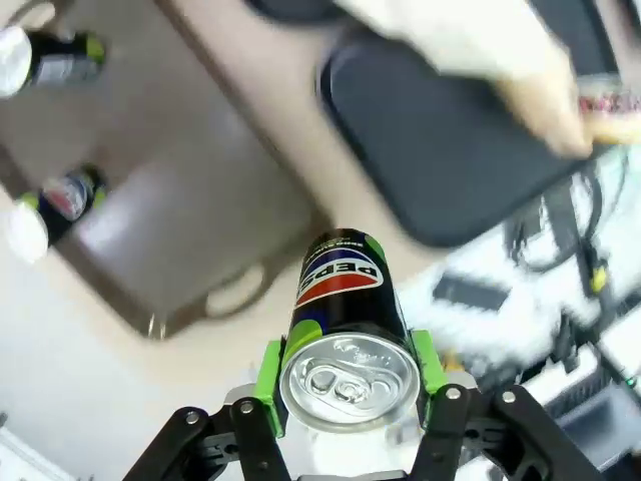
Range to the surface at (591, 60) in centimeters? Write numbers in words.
twenty-nine centimetres
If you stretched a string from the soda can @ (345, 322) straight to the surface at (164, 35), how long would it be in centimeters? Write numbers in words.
thirty centimetres
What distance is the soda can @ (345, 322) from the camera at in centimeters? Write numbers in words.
thirteen centimetres
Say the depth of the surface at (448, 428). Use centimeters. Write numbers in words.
nine centimetres
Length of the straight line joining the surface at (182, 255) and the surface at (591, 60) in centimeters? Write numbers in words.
fifty-two centimetres
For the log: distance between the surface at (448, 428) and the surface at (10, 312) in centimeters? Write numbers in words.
sixty-two centimetres
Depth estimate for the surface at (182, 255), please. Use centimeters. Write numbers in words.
thirty-eight centimetres
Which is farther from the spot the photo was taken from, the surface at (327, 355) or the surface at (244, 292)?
the surface at (244, 292)
